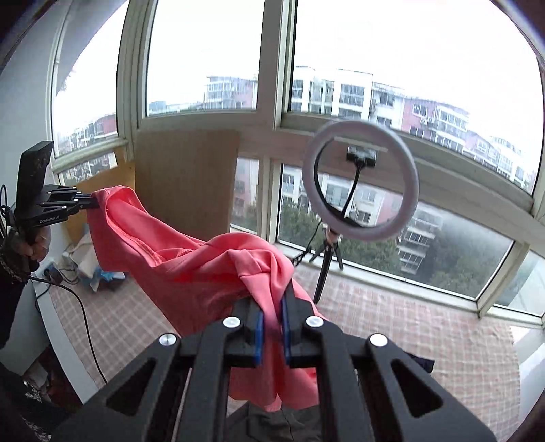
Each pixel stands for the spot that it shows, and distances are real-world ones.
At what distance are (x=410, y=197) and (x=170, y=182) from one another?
713 mm

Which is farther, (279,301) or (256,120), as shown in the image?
(256,120)

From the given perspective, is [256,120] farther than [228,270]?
Yes

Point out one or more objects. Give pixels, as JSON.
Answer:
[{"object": "ring light", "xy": [360, 180]}]

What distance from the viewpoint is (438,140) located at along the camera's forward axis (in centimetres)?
37.1

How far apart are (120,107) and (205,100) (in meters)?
0.52

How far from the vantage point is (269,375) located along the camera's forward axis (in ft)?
0.32

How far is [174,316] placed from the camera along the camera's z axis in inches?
5.43

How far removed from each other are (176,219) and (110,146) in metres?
0.51

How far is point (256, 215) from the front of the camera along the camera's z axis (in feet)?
2.24

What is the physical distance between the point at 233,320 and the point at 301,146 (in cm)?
47.5

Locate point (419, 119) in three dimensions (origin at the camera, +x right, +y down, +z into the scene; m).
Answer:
(0.360, -0.266, 0.374)

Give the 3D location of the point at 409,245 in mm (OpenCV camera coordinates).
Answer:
(413, 55, 541)

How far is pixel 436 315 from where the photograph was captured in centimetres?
48.1

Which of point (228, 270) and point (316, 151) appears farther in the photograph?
point (316, 151)

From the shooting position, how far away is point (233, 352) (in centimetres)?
6.9

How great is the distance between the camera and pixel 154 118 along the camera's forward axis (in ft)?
2.13

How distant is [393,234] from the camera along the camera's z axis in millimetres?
353
